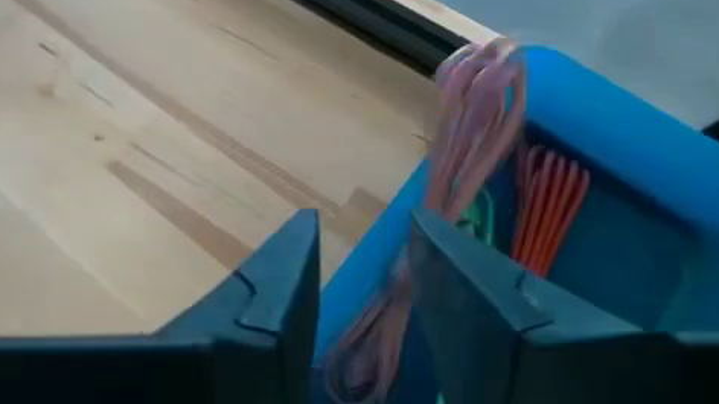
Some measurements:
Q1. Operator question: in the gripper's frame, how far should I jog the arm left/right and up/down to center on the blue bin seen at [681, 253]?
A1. 5.8 inches to the right / 2.6 inches down

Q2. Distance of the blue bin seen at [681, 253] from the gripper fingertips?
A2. 7.3 inches

